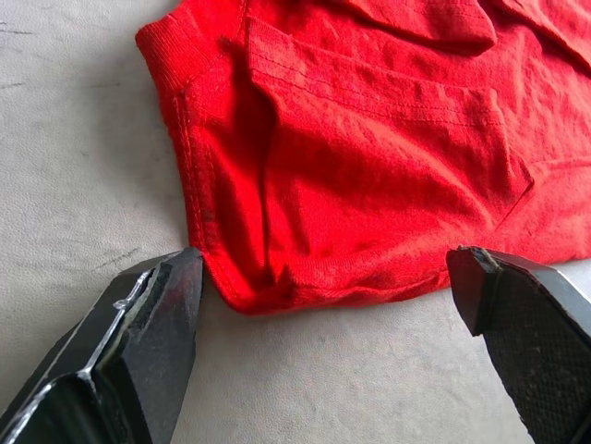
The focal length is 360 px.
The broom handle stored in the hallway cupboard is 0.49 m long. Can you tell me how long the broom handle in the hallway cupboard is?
The broom handle is 0.49 m long.
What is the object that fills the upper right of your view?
It is a piece of red fabric with stitched seams, which looks like a garment.
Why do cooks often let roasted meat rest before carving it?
Resting lets the juices settle back into the meat, so less runs out when it is cut.
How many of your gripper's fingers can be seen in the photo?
Two fingers
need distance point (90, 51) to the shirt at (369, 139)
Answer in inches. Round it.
About 4 inches.
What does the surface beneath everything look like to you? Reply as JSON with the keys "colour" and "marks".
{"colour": "light grey", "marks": "a few dark scratches or creases"}
